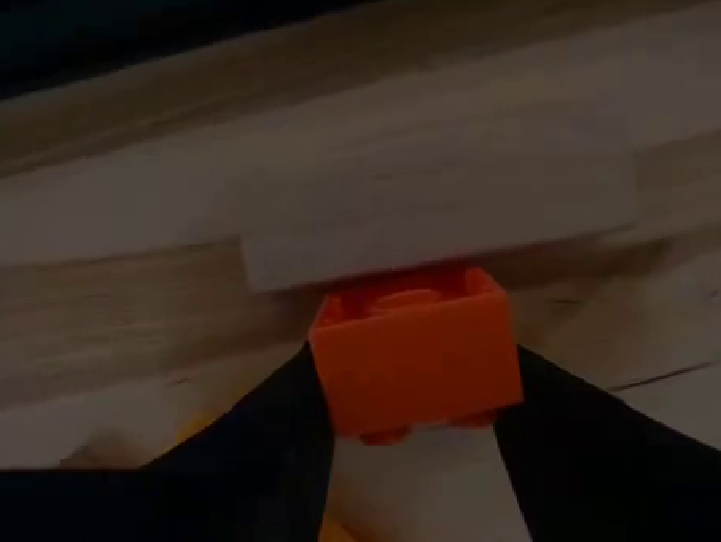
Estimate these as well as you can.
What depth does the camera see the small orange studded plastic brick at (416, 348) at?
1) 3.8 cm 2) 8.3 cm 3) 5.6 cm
2

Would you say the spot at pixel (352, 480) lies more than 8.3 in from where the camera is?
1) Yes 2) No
2

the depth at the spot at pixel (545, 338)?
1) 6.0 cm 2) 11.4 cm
2

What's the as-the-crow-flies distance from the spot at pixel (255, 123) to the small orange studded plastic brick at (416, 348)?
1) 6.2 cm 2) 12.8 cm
1

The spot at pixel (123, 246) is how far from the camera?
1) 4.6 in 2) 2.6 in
1

